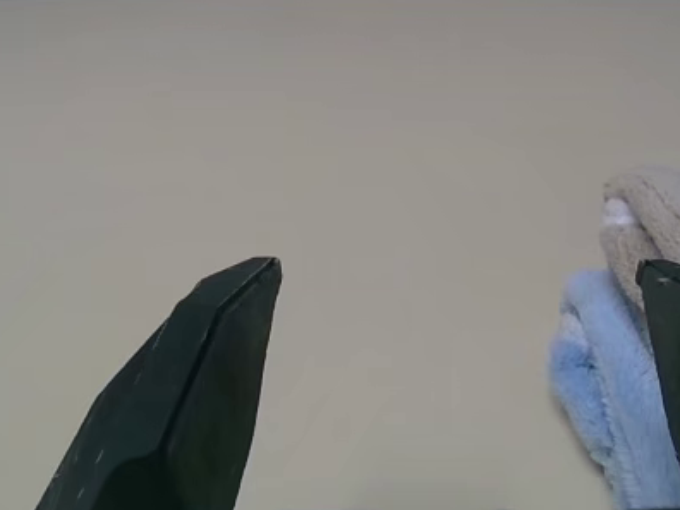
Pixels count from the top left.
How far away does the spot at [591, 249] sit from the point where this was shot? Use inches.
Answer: approx. 12.0 inches
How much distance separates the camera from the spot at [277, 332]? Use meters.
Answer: approx. 0.270 meters
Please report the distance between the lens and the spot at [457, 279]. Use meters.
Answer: approx. 0.291 meters
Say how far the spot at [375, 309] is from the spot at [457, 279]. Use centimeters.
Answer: approx. 4.1 centimeters
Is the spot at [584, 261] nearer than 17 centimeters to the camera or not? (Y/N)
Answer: N
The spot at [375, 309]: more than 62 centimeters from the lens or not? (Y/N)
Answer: N
